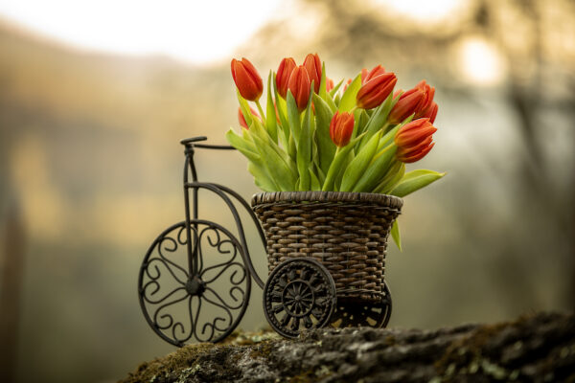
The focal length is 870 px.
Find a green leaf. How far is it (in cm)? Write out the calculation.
Position in the image: (305, 148)
Opposite edges: (302, 190), (310, 94)
Size in the image = √((310 - 302)² + (190 - 94)²) = 96 px
True size ≈ 11.6 cm
Distance from the camera = focal length × true size / size in the image = 870 × 11.6 / 96 = 105.1 cm
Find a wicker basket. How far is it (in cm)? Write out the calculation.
Position in the image: (331, 234)
Opposite edges: (252, 205), (384, 253)
Size in the image = √((384 - 252)² + (253 - 205)²) = 140 px
True size ≈ 16.7 cm
Distance from the camera = focal length × true size / size in the image = 870 × 16.7 / 140 = 103.8 cm
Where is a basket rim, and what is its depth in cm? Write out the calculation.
Position in the image: (326, 197)
Opposite edges: (253, 195), (402, 201)
Size in the image = √((402 - 253)² + (201 - 195)²) = 149 px
True size ≈ 17.5 cm
Distance from the camera = focal length × true size / size in the image = 870 × 17.5 / 149 = 102.2 cm
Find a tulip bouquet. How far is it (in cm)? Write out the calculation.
Position in the image: (333, 130)
Opposite edges: (238, 115), (431, 146)
Size in the image = √((431 - 238)² + (146 - 115)²) = 195 px
True size ≈ 23.8 cm
Distance from the camera = focal length × true size / size in the image = 870 × 23.8 / 195 = 106.2 cm
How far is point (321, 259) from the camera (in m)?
1.03
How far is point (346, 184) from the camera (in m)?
1.04
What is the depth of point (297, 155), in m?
1.05
